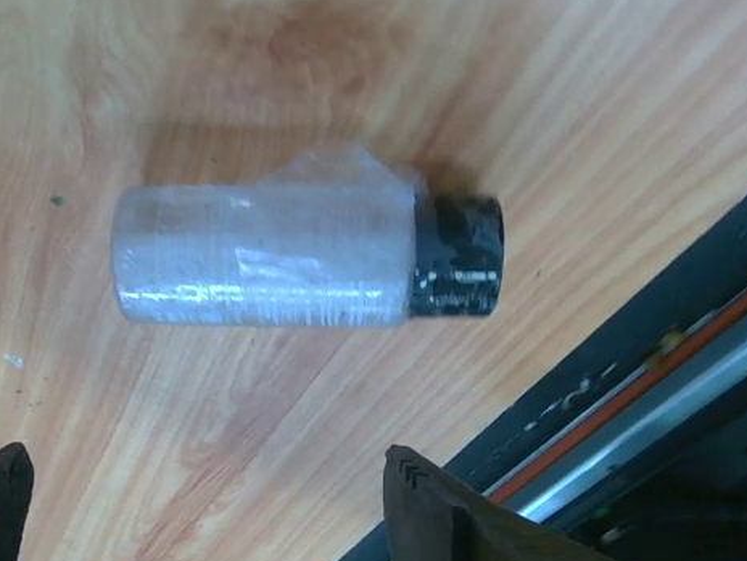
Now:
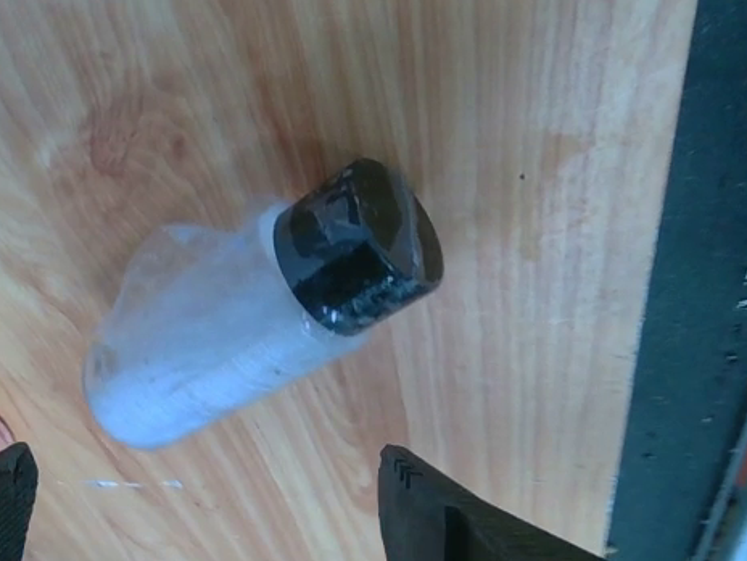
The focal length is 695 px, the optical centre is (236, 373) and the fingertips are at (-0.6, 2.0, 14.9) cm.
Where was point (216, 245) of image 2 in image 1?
[383, 185]
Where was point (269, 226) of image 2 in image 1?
[411, 198]
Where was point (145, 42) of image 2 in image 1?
out of view
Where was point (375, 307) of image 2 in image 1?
[457, 309]
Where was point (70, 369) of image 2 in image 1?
[26, 194]
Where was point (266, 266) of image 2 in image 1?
[410, 229]
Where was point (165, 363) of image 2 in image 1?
[273, 254]
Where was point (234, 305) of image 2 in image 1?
[364, 242]
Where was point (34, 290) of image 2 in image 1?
[77, 97]
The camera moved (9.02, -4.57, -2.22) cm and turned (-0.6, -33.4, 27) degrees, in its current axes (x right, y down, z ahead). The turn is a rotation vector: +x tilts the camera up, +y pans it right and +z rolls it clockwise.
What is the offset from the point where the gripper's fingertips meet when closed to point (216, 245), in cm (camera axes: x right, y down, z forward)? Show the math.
Same point in image 1: (383, 185)
Lens distortion: small
Corrected for the turn = (383, 185) rotated by (0.6, 33.4, -27) degrees = (755, -60)
Shift in x = 755 - 216 = 539 px
Pixels from centre = 755 - 236 = 519 px
Depth = (focal length * move right - pixels from centre * move ahead) / shift = (695 * 9.02 - 519 * (-2.22)) / 539 = (6268.9 - (-1152.18)) / 539 = 7421.08 / 539 = 13.8 cm
Right of the camera = (x - centre x) * depth / focal length = (216 - 236) * 13.8 / 695 = -0.4 cm
Down from the camera = (y - centre y) * depth / focal length = (245 - 373) * 13.8 / 695 = -2.5 cm
Offset = (right, down, depth) - fingertips = (-0.4, -2.5, 13.8) - (-0.6, 2.0, 14.9) = (0.2, -4.5, -1.1) cm
Is that point where the fingertips would close? no
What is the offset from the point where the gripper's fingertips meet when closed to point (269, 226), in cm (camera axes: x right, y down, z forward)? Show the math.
Same point in image 1: (411, 198)
Lens distortion: small
Corrected for the turn = (411, 198) rotated by (0.6, 33.4, -27) degrees = (807, -74)
Shift in x = 807 - 269 = 538 px
Pixels from centre = 807 - 236 = 571 px
Depth = (focal length * move right - pixels from centre * move ahead) / shift = (695 * 9.02 - 571 * (-2.22)) / 538 = (6268.9 - (-1267.62)) / 538 = 7536.52 / 538 = 14.0 cm
Right of the camera = (x - centre x) * depth / focal length = (269 - 236) * 14.0 / 695 = 0.7 cm
Down from the camera = (y - centre y) * depth / focal length = (226 - 373) * 14.0 / 695 = -3.0 cm
Offset = (right, down, depth) - fingertips = (0.7, -3.0, 14.0) - (-0.6, 2.0, 14.9) = (1.3, -5.0, -0.9) cm
Is that point where the fingertips would close? no
